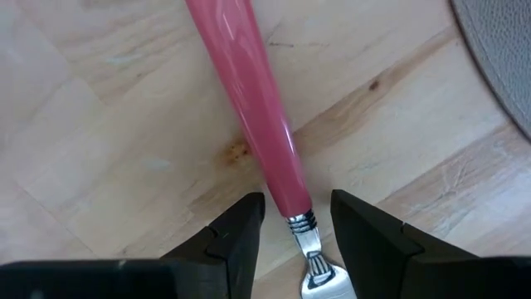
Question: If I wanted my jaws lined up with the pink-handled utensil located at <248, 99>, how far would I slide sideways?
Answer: 1.6 centimetres left

